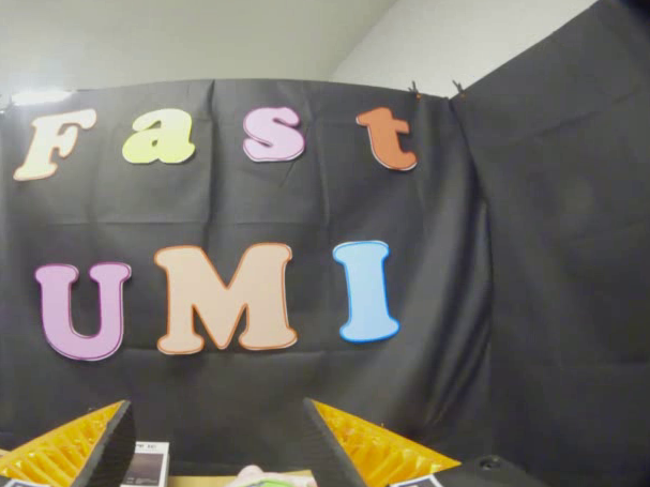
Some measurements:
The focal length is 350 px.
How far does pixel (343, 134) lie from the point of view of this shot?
115.4 centimetres
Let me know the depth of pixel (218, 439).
75.1 centimetres
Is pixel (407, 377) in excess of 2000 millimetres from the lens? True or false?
false
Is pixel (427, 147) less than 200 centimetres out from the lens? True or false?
true
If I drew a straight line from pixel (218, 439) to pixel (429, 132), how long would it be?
133.6 centimetres
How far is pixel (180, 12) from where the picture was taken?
139.6 centimetres
